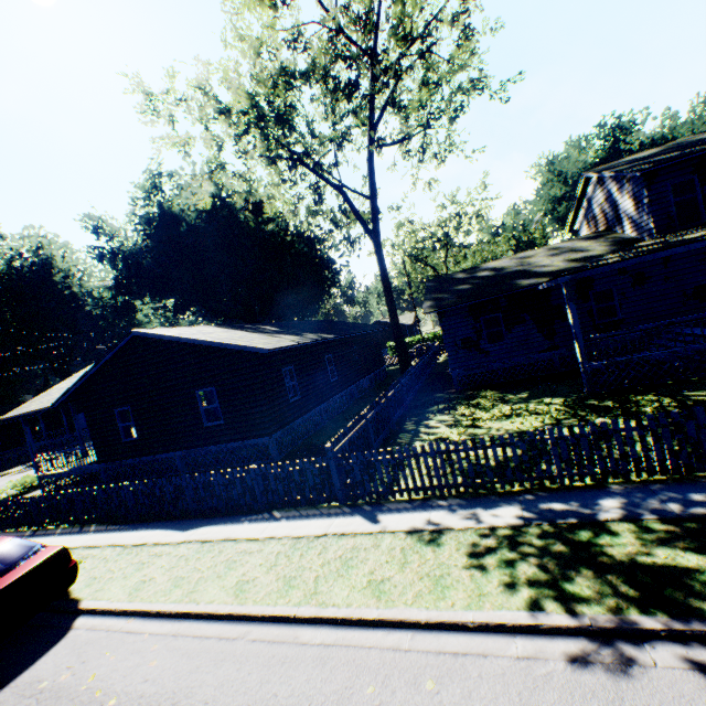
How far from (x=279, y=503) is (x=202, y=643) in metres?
4.15

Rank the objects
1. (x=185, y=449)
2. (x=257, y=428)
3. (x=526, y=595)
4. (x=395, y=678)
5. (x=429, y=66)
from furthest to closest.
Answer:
(x=429, y=66), (x=185, y=449), (x=257, y=428), (x=526, y=595), (x=395, y=678)

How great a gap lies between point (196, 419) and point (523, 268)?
18033 millimetres

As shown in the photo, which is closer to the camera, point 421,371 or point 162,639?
point 162,639

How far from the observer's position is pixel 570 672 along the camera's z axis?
381cm

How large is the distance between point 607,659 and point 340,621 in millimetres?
3330

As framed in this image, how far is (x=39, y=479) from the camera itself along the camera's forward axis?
1920cm

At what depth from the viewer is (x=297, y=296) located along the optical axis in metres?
36.7

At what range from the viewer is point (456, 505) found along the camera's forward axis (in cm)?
749

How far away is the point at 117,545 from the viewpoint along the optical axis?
31.9 feet

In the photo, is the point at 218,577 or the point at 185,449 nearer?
the point at 218,577

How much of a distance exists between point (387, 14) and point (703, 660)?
30.7 meters

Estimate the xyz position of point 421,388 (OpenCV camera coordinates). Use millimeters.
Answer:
(4385, 2280, 22453)

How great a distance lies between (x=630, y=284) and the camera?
16.3 m

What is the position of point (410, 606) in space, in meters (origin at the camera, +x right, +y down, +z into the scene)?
(0.84, 3.65, 5.09)

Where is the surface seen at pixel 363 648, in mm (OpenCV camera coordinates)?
(141, 3958, 4734)

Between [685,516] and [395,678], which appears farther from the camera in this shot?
[685,516]

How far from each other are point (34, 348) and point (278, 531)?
70397 mm

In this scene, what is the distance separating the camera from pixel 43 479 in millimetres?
19250

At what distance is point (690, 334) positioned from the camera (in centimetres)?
1435

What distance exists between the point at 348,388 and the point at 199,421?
9.90 metres

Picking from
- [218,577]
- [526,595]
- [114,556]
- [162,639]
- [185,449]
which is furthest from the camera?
[185,449]

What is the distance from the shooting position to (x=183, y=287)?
32000mm
